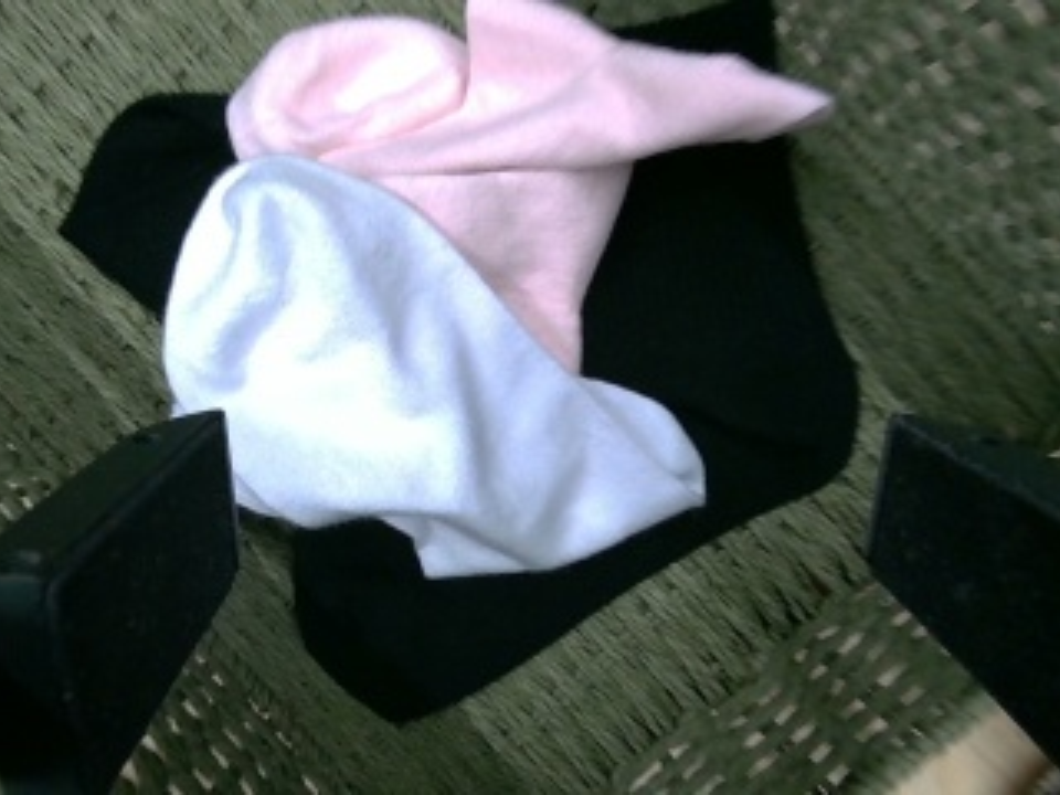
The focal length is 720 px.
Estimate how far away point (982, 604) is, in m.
0.076
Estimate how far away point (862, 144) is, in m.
0.211
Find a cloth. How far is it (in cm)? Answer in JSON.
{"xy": [409, 419], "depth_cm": 17.2}
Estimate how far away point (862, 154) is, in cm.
21.3
